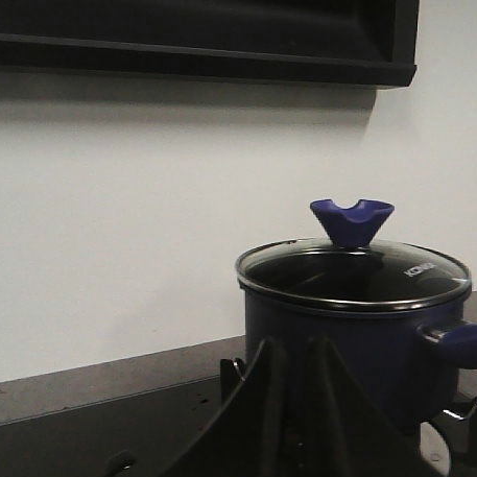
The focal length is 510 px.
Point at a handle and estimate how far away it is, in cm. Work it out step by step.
Location: (351, 227)
Edges: (352, 207), (352, 246)
Size in the image = 246 - 207 = 39 px
Actual size: about 2.9 cm
Distance = focal length * actual size / size in the image = 510 * 2.9 / 39 = 37.9 cm
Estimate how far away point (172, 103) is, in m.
0.550
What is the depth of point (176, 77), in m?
0.500
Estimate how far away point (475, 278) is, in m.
0.785
